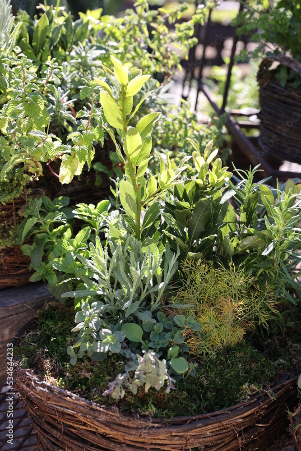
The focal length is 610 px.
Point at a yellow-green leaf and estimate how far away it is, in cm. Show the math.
Position in the image: (111, 111)
Edges: (101, 91), (120, 128)
Apparent span = sqrt((120 - 101)^2 + (128 - 91)^2) = 42 px
Actual span ≈ 6.3 cm
Depth = focal length * actual span / apparent span = 610 * 6.3 / 42 = 91.5 cm
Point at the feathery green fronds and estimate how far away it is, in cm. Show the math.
Position in the image: (222, 305)
Edges: (181, 290), (267, 323)
Apparent span = sqrt((267 - 181)^2 + (323 - 290)^2) = 92 px
Actual span ≈ 15.2 cm
Depth = focal length * actual span / apparent span = 610 * 15.2 / 92 = 100.8 cm
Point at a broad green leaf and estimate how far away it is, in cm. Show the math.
Position in the image: (199, 218)
Edges: (190, 241), (209, 197)
Apparent span = sqrt((209 - 190)^2 + (241 - 197)^2) = 48 px
Actual span ≈ 7.9 cm
Depth = focal length * actual span / apparent span = 610 * 7.9 / 48 = 100.4 cm
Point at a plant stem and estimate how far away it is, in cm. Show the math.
Position in the image: (138, 210)
Edges: (137, 239), (139, 183)
Apparent span = sqrt((139 - 137)^2 + (239 - 183)^2) = 56 px
Actual span ≈ 9.0 cm
Depth = focal length * actual span / apparent span = 610 * 9.0 / 56 = 98.0 cm
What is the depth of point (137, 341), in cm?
95.9
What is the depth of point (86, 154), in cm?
98.0
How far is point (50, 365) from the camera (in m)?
0.996
